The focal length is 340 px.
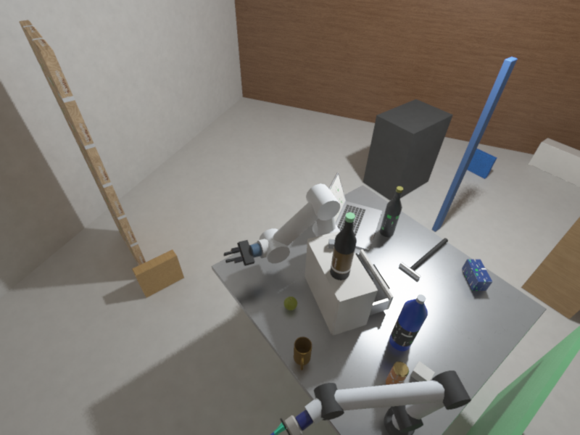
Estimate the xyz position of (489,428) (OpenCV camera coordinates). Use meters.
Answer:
(0.811, 0.858, 1.372)

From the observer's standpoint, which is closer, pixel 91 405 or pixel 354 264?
pixel 354 264

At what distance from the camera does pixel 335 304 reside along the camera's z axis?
1.26m

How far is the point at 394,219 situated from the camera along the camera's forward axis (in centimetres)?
170.3

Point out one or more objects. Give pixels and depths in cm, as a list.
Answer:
- hammer (422, 260): 165.0 cm
- mug (302, 347): 133.4 cm
- bottle (344, 250): 116.4 cm

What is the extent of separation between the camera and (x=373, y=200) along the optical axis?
2011 millimetres

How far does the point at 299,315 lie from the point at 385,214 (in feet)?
2.22

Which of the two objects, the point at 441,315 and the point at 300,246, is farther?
the point at 300,246

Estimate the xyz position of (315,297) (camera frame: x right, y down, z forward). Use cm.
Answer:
(11.4, 35.4, 149.6)

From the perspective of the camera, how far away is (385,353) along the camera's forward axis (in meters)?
1.33

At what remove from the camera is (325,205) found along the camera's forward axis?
1.38m

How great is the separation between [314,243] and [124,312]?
63.70 inches

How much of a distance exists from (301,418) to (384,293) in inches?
24.40

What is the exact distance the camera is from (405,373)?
114.7cm

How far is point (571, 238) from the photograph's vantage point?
6.868ft

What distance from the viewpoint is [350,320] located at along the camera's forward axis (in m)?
1.35

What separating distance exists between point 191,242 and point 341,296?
1.85 metres

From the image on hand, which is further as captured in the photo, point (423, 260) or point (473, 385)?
point (423, 260)
